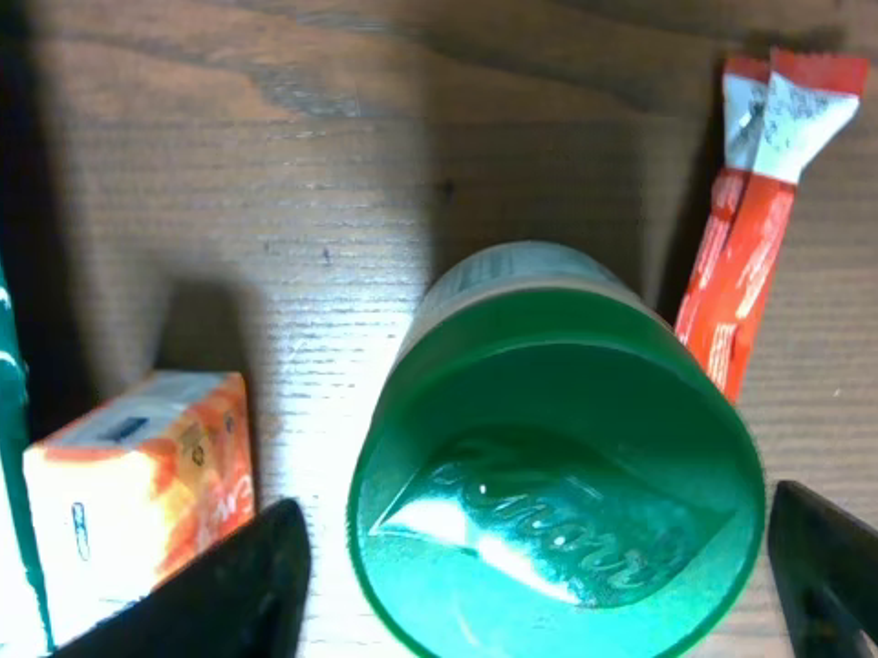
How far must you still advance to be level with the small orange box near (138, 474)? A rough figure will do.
Measured along the approach axis, the fingertips are short of the small orange box by 1 inch.
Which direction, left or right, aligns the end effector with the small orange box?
For alignment with the small orange box, the direction of travel is left.
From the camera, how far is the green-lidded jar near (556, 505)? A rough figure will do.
From the viewpoint of this photo, the green-lidded jar is 4 inches away.
